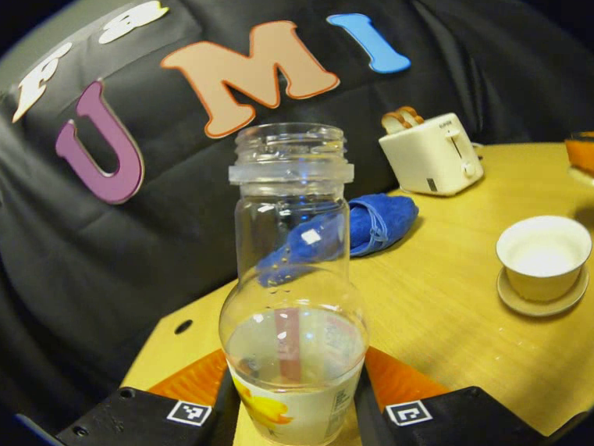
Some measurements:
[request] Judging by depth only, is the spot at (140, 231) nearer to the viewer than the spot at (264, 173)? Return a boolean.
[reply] false
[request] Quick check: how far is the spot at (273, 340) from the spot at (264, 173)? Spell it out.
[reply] six centimetres
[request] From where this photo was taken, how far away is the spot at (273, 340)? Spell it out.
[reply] eight centimetres
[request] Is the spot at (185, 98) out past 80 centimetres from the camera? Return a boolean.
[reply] false
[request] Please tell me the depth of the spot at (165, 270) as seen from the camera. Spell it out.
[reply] fifty-two centimetres
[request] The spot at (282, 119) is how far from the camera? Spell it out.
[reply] forty-nine centimetres
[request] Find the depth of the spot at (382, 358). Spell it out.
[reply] eleven centimetres
